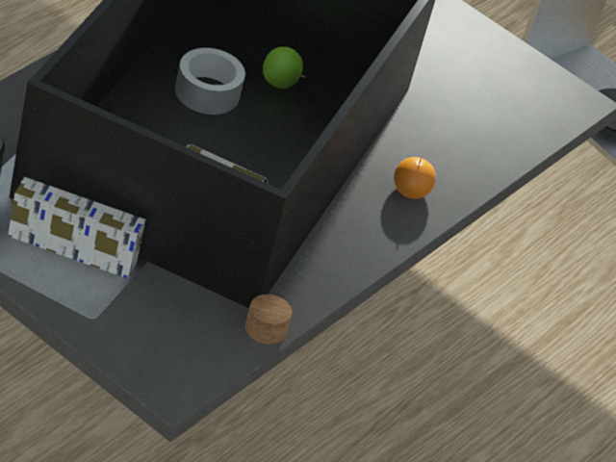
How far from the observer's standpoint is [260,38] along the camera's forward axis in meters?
3.841

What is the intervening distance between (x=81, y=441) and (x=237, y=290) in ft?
2.532

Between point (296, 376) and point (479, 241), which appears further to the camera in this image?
point (479, 241)

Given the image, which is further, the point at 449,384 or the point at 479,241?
the point at 479,241

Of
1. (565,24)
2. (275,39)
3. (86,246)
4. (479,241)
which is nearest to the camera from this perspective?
(86,246)

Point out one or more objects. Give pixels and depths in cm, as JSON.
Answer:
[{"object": "box", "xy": [76, 227], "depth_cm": 335.0}]

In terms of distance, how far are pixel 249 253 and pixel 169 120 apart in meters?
0.398

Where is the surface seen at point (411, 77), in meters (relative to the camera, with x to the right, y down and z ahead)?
(0.165, -0.244, 3.799)

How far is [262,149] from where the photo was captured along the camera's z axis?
3643 millimetres

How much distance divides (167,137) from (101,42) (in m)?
0.193

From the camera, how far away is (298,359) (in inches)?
168.87

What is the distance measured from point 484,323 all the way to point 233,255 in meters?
1.201

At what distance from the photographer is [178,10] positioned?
384.1 cm

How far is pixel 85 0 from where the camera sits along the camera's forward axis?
4.915 m

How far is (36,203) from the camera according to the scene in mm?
3343

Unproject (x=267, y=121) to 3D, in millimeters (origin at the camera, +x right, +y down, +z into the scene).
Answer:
(-63, -169, 3693)

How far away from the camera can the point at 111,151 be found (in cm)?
332.3

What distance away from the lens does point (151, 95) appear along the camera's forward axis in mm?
3682
